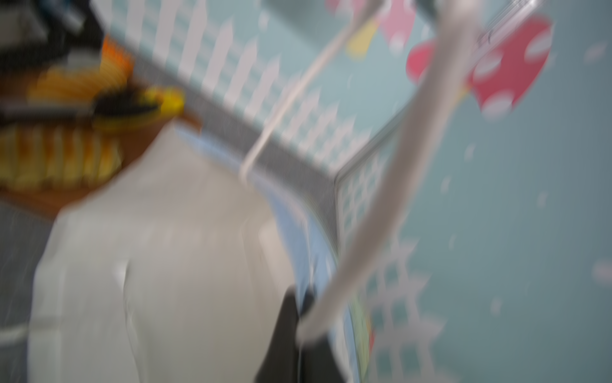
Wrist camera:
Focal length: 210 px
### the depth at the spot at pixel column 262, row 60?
50.9 cm

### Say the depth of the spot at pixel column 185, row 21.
47.0 cm

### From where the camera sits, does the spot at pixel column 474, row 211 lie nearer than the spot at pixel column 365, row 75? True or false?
True

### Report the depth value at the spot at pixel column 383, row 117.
57.3 cm

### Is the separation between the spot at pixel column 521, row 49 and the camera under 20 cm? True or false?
False

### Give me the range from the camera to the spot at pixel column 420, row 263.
36.3 cm

